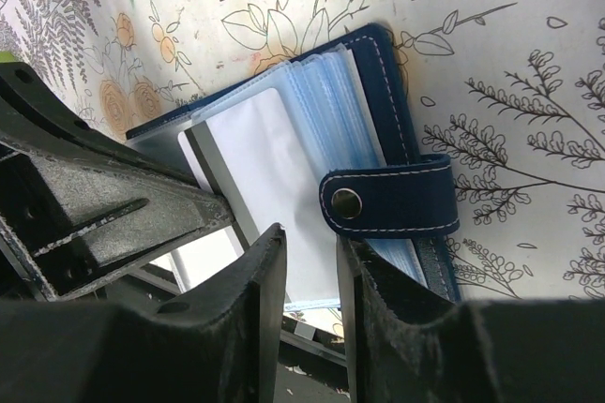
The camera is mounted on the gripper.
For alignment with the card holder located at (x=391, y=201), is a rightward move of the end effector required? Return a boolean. true
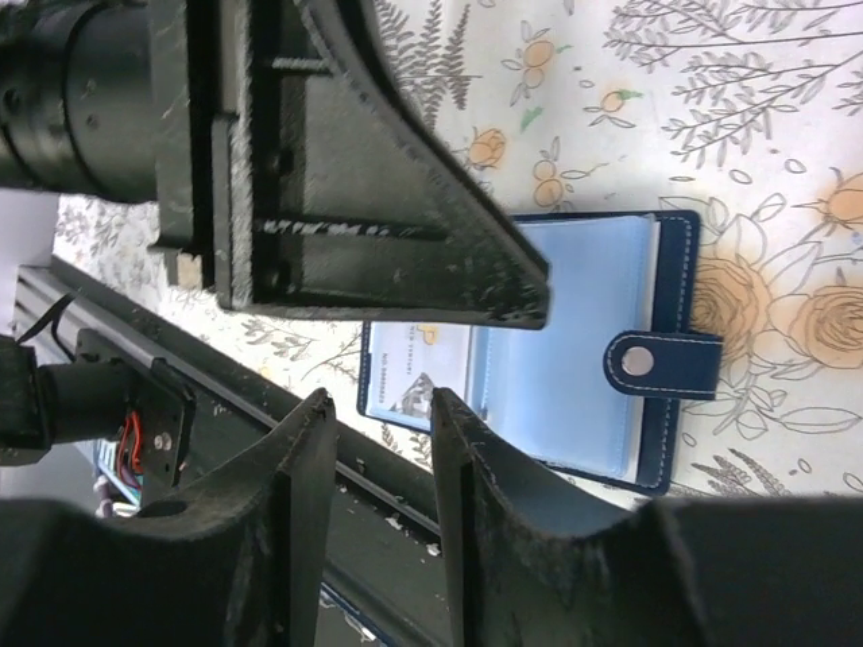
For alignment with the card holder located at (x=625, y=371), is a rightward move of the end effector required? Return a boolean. true
